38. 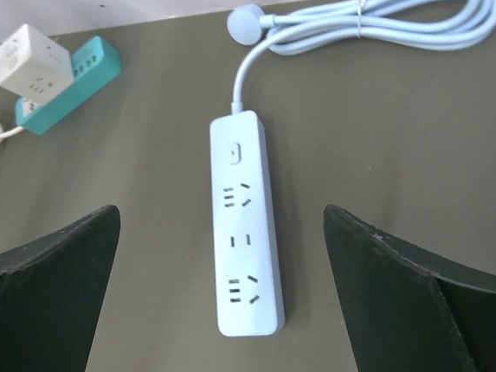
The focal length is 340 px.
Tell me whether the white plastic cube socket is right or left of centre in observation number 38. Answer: Left
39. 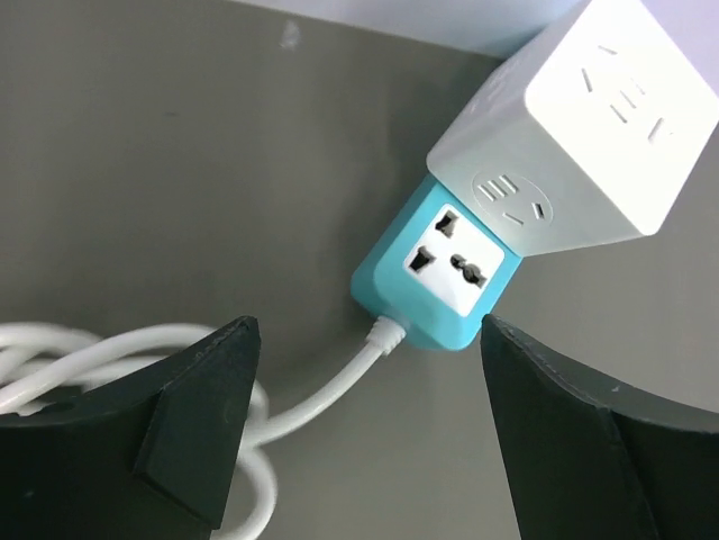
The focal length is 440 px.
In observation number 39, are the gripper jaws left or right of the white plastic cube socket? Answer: Left
